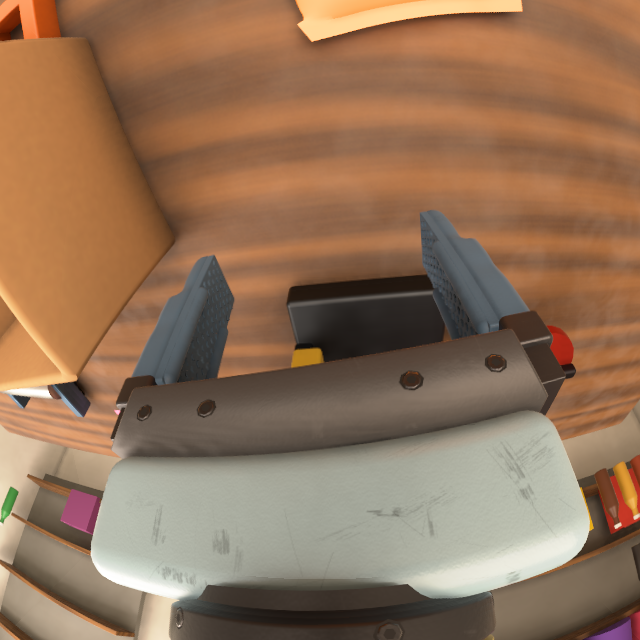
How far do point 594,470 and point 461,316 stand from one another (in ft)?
7.720

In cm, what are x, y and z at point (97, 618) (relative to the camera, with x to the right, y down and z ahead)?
(-122.0, 163.7, 97.0)

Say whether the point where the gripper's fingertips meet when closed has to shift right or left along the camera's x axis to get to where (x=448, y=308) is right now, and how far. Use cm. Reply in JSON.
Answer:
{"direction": "right", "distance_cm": 4.9}

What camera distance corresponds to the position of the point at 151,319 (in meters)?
0.285

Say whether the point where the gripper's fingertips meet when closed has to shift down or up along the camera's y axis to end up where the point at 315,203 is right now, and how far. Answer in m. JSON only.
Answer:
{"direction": "up", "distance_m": 0.049}

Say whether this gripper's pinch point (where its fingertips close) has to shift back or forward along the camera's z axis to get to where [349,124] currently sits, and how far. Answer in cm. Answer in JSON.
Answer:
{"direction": "forward", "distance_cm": 2.5}

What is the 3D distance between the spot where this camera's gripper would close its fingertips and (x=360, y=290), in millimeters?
89

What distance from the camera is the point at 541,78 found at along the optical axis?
0.138 meters

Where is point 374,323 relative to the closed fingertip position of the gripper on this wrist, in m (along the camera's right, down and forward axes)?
(0.041, 0.032, 0.093)

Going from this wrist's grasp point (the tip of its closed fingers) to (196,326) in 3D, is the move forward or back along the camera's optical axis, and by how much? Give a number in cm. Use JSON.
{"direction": "back", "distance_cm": 3.0}

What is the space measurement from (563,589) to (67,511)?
280.5 centimetres

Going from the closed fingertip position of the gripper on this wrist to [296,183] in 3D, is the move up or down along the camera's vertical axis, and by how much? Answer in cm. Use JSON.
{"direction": "up", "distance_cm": 6.0}

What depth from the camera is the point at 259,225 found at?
0.732 feet

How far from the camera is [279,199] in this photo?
210 millimetres

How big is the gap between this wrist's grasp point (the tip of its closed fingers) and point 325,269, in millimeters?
94

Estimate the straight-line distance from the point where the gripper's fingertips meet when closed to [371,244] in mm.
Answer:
90

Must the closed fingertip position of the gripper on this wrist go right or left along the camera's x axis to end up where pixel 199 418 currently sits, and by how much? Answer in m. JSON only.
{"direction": "left", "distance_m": 0.026}

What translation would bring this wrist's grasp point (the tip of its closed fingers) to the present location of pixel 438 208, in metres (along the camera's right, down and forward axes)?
(0.081, -0.047, 0.057)

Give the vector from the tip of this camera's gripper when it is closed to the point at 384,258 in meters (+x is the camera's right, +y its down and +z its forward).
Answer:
(0.047, -0.016, 0.085)

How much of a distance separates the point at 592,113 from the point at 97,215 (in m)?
0.330
